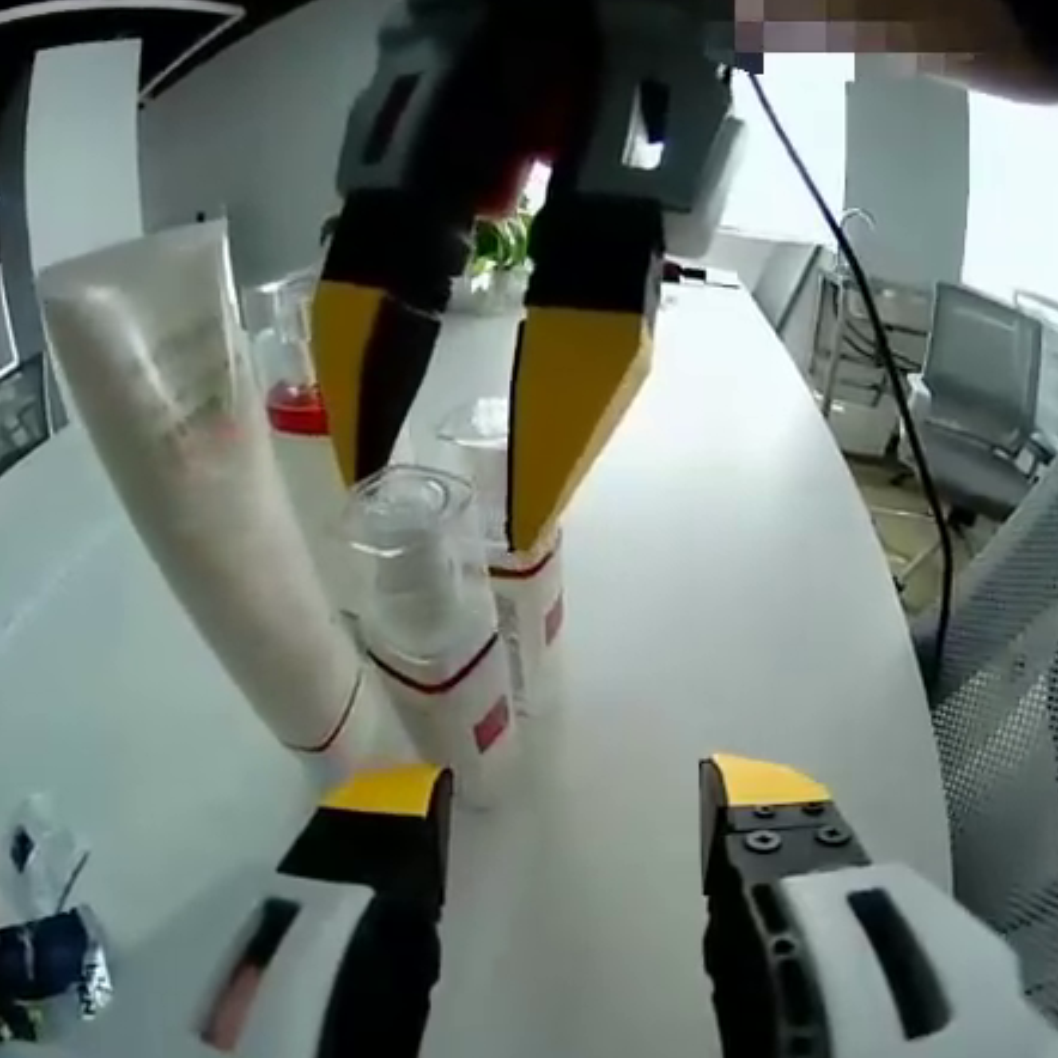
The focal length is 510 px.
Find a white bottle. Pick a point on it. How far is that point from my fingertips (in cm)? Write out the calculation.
Where the fingertips would meet: pixel (545, 728), depth ≈ 12.4 cm
White bottle: pixel (436, 652), depth ≈ 10.6 cm
Ahead = object depth - fingertip depth = 10.6 - 12.4 = -1.8 cm
Right of the fingertips ≈ -2.3 cm
Down from the fingertips ≈ -2.5 cm
Straight-line distance = √(ahead² + right² + down²) = √((-1.8)² + (-2.3)² + (-2.5)²) = 3.8 cm
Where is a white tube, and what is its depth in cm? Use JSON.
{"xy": [144, 331], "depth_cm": 7.0}
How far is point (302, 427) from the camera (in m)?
0.13
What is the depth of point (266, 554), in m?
0.12
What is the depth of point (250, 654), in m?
0.12
